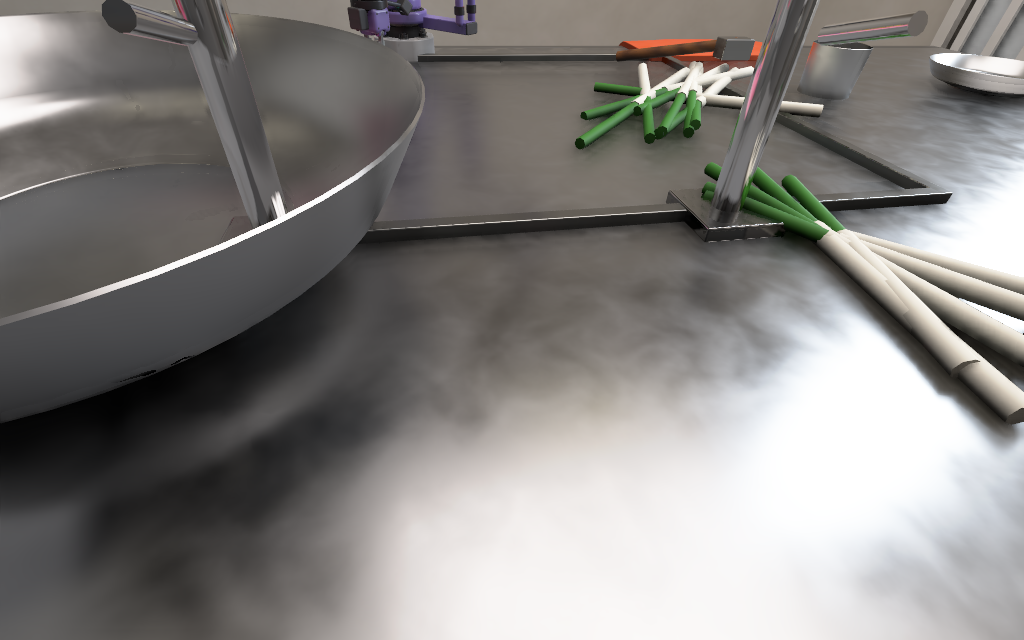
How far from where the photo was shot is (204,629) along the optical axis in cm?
22.6

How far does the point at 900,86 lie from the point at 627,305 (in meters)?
1.204

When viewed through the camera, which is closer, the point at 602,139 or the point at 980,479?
the point at 980,479

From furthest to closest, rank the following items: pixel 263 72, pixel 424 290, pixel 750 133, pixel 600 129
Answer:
pixel 600 129 → pixel 263 72 → pixel 750 133 → pixel 424 290

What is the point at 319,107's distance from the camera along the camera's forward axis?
1.932ft

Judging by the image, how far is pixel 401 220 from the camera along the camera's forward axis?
0.510m

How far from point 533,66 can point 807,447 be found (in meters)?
1.106

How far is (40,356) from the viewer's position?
8.51 inches

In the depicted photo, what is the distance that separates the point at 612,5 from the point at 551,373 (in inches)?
107.36

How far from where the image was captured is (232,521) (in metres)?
0.267

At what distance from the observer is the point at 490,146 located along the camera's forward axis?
731 millimetres

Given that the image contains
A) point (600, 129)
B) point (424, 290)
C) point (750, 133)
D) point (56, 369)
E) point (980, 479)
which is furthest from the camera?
point (600, 129)

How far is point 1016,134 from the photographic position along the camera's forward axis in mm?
869

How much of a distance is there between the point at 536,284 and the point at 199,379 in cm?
28.5

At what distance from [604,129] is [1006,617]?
0.709 meters

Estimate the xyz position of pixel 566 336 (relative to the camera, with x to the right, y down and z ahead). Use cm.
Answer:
(4.6, 1.4, 39.7)

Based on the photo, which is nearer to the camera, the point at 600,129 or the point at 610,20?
the point at 600,129

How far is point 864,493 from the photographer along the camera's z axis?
0.294 metres

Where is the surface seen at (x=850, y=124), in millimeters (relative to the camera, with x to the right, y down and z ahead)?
(630, -364, 882)

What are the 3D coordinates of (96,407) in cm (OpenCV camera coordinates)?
(-28.5, 6.0, 32.4)

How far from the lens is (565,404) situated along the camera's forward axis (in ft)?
1.117

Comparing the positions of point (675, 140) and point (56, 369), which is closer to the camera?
point (56, 369)

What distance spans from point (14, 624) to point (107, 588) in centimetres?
3.7
